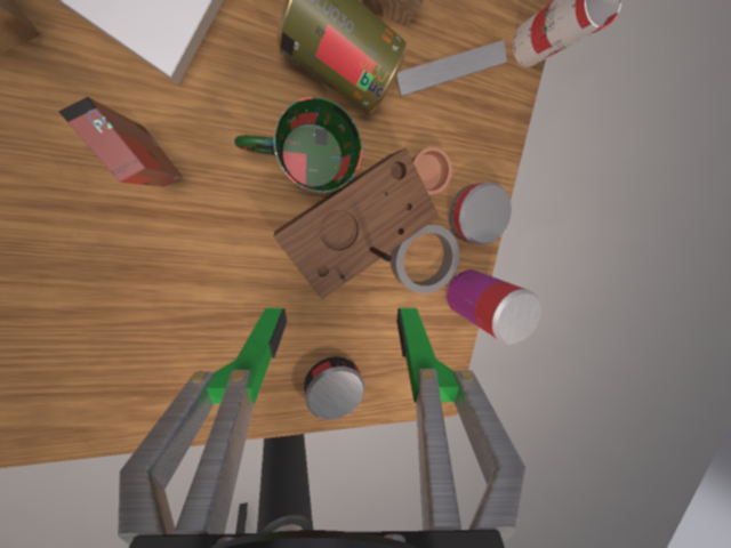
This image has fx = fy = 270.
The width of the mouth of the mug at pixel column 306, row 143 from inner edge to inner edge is 0.082 metres.
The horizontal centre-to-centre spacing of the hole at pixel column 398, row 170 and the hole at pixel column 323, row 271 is 0.142 metres.
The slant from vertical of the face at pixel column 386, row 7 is 0 deg.
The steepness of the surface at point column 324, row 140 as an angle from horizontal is 0 deg.
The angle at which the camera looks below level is 68 deg.
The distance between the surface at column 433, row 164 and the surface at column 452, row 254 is 0.125 metres.
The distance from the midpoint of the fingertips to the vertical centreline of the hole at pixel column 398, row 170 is 0.137 metres.
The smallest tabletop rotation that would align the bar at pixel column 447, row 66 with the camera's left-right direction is 19 deg.
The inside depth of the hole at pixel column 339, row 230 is 0.008 metres.
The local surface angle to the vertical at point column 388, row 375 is 90 deg.
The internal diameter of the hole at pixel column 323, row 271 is 0.013 metres.
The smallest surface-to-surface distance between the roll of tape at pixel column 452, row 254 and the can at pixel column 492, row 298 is 0.017 metres.
